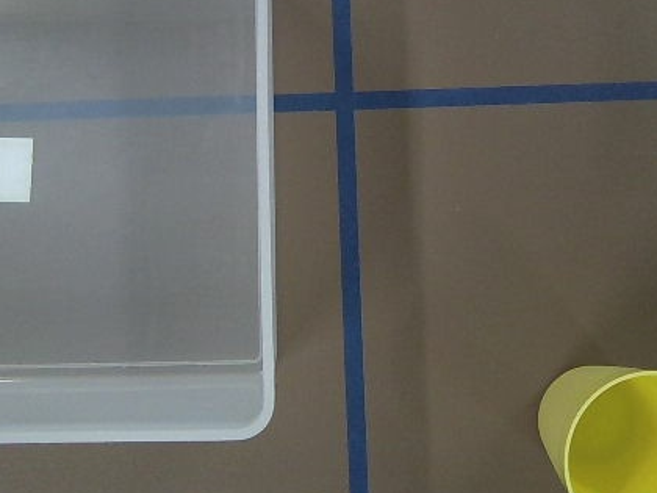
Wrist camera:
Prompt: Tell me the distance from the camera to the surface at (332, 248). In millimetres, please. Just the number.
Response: 394

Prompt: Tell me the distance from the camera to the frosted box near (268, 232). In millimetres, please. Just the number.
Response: 299

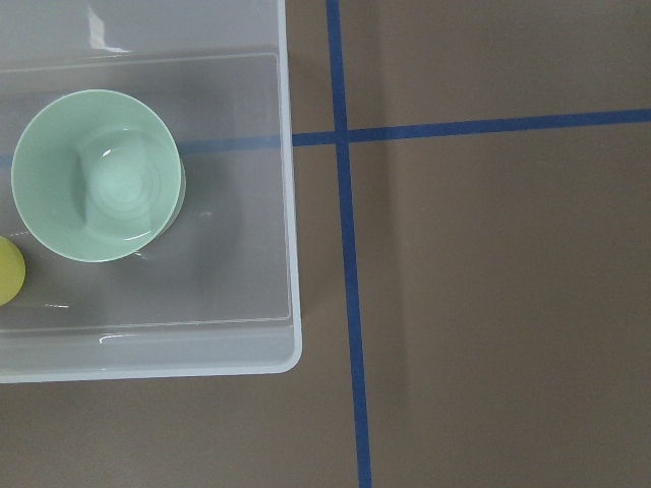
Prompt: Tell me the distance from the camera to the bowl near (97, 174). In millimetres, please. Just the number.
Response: 377

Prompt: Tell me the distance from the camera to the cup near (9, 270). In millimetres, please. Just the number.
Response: 353

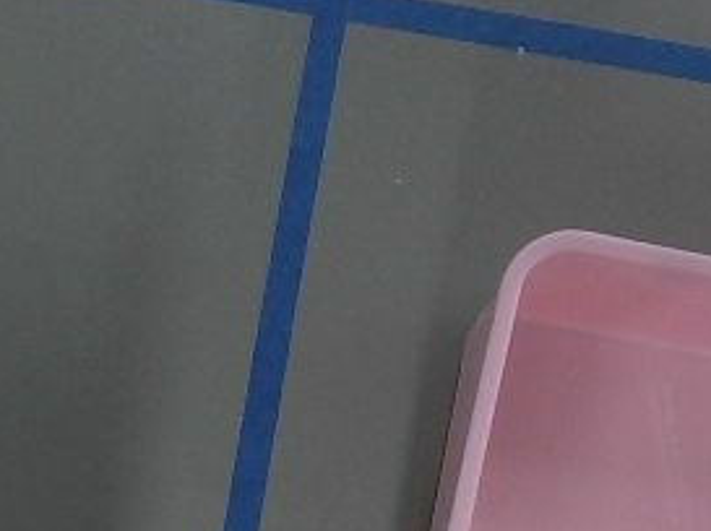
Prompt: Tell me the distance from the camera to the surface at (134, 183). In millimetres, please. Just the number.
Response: 349

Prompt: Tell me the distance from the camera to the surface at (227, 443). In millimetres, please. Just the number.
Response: 345

